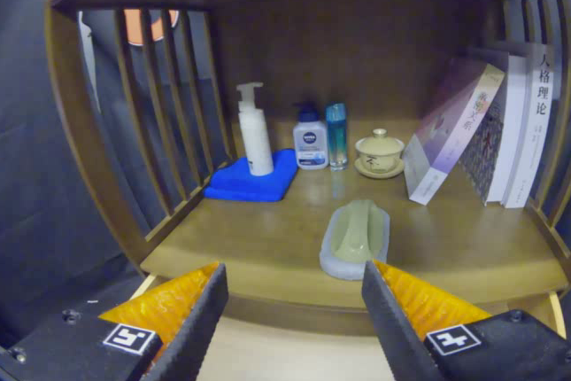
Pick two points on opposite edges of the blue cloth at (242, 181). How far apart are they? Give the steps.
True span ≈ 16.0 cm
Endpoints: (206, 189), (295, 171)
Span in the image = sqrt((295 - 206)^2 + (189 - 171)^2) = 91 px
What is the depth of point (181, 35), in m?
0.412
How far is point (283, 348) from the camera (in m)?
0.289
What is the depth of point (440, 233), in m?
0.323
